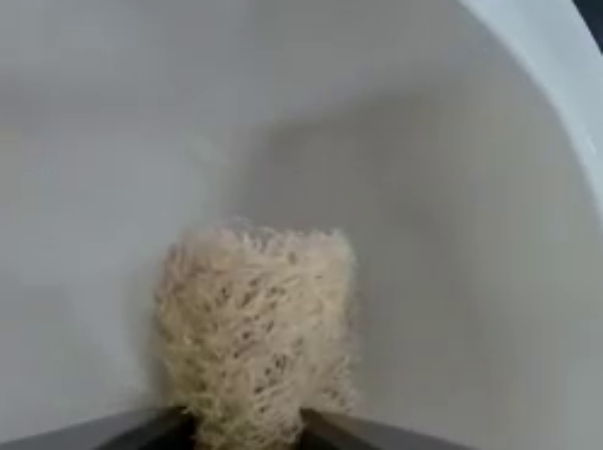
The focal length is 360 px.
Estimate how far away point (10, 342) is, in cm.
10.8
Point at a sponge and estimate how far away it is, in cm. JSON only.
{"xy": [257, 320], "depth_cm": 9.1}
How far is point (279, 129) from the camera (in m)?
0.15
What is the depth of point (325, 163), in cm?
14.7
